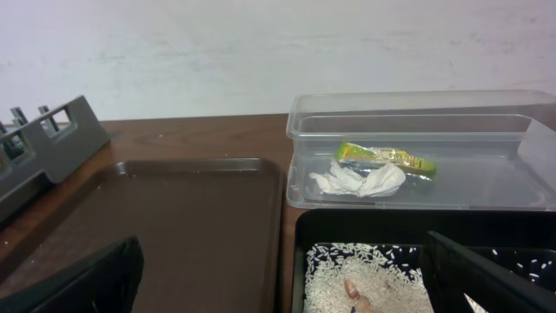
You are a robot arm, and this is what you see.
Input: Give me the depth of the black tray at pixel 518,233. (Unit: metres)
Output: 0.273 m.
Input: What lateral offset do the fingertips have to make up to be aligned with the black tray at pixel 518,233 in metres?
Output: 0.237 m to the right.
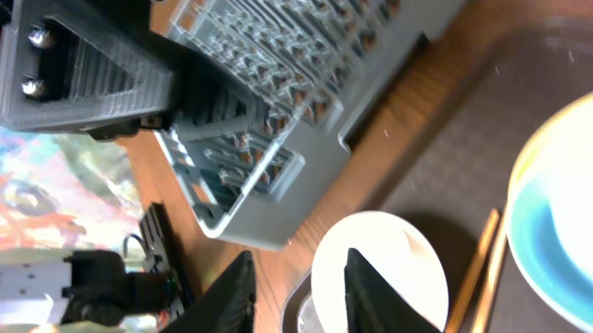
Input: Give me the depth of the light blue bowl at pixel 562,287. (Unit: metres)
Output: 0.193 m.
Input: What lateral offset do the fingertips have to make up to be aligned with the light blue bowl in metres?
Output: 0.173 m to the right.
